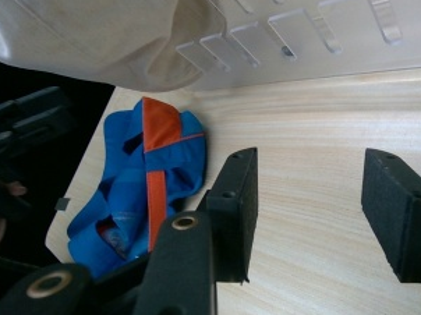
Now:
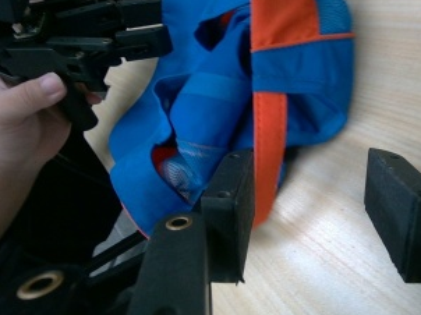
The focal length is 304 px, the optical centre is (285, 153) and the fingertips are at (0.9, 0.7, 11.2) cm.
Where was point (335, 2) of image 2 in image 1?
[191, 121]
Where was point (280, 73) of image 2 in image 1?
[160, 160]
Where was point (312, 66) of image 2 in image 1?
[177, 154]
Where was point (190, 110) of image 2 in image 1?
[118, 192]
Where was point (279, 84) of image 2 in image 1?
[160, 166]
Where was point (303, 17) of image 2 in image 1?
[171, 131]
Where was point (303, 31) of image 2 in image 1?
[171, 138]
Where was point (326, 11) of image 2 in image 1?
[186, 126]
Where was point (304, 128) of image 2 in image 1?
[184, 189]
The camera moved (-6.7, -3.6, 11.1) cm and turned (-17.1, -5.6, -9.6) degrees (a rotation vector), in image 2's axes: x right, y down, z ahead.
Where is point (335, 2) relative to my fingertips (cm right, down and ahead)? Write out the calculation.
Match in image 1: (191, 121)
Lens distortion: small
Without the rotation = (191, 121) rotated by (17.1, 5.6, 9.6) degrees = (231, 11)
Disparity in x = 231 - 335 = -104 px
Pixels from centre = 231 - 285 = -54 px
Depth = (focal length * move right - pixels from centre * move ahead) / disparity = (304 * (-6.7) - (-54) * 11.1) / (-104) = (-2036.8 - (-599.4)) / (-104) = -1437.4 / (-104) = 13.8 cm
Right of the camera = (x - centre x) * depth / focal length = (335 - 285) * 13.8 / 304 = 2.3 cm
Down from the camera = (y - centre y) * depth / focal length = (2 - 153) * 13.8 / 304 = -6.9 cm
Offset = (right, down, depth) - fingertips = (2.3, -6.9, 13.8) - (0.9, 0.7, 11.2) = (1.4, -7.6, 2.6) cm
Between the fingers? no
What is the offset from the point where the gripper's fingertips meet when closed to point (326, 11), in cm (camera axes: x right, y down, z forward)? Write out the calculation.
Match in image 1: (186, 126)
Lens distortion: small
Without the rotation = (186, 126) rotated by (17.1, 5.6, 9.6) degrees = (225, 16)
Disparity in x = 225 - 326 = -101 px
Pixels from centre = 225 - 285 = -60 px
Depth = (focal length * move right - pixels from centre * move ahead) / disparity = (304 * (-6.7) - (-60) * 11.1) / (-101) = (-2036.8 - (-666)) / (-101) = -1370.8 / (-101) = 13.6 cm
Right of the camera = (x - centre x) * depth / focal length = (326 - 285) * 13.6 / 304 = 1.8 cm
Down from the camera = (y - centre y) * depth / focal length = (11 - 153) * 13.6 / 304 = -6.4 cm
Offset = (right, down, depth) - fingertips = (1.8, -6.4, 13.6) - (0.9, 0.7, 11.2) = (0.9, -7.1, 2.4) cm
Between the fingers? no
